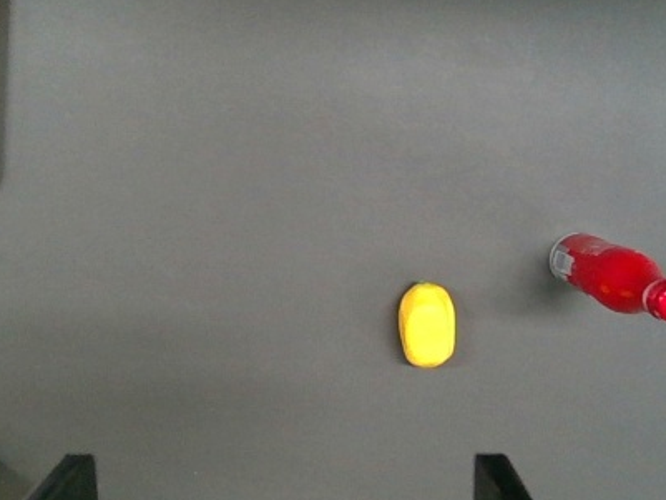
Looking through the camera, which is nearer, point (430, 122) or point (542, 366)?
point (430, 122)

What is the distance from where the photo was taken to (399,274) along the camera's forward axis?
2.015 feet

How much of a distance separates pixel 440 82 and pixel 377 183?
10.9 centimetres

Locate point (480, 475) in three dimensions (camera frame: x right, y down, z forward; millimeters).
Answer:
(31, 47, 134)

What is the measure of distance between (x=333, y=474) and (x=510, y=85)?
1.359 feet

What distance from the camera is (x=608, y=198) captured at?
608 millimetres

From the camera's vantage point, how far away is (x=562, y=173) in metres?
0.603

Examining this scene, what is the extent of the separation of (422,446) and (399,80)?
35.7 cm

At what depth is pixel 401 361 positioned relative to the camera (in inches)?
24.70

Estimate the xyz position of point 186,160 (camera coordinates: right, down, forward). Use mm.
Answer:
(-136, -84, 593)

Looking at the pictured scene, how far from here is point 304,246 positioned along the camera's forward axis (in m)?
0.608

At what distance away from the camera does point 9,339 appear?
616 mm

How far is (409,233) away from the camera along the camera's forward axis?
1.995 ft

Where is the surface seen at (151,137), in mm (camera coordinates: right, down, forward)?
(-168, -105, 589)

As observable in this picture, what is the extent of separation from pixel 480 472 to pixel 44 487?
8.8 cm

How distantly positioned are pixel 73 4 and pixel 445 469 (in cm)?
56.9

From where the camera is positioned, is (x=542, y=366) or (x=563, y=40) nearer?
(x=563, y=40)

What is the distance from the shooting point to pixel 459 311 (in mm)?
621

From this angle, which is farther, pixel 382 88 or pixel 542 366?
pixel 542 366

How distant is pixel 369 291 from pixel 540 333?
0.172 metres

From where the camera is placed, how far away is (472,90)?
0.589 meters
